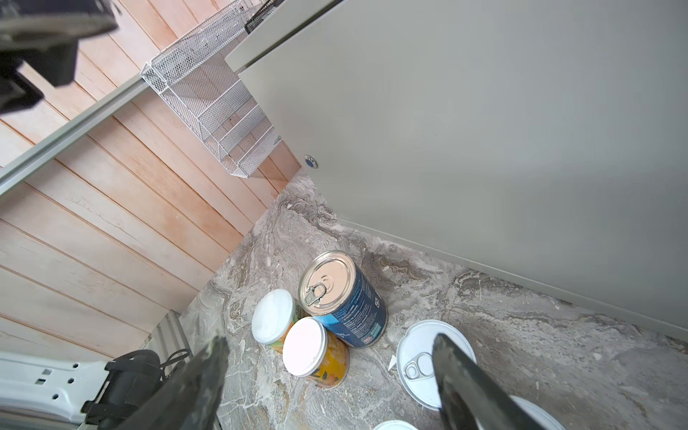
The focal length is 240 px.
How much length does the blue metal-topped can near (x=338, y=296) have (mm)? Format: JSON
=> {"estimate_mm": 135}
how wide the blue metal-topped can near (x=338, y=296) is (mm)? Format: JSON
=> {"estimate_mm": 74}
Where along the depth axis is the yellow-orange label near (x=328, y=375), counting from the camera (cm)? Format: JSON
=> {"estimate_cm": 30.6}
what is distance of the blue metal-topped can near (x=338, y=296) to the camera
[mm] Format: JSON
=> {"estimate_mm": 288}
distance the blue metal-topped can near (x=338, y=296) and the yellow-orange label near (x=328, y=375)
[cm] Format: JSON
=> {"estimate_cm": 10.3}
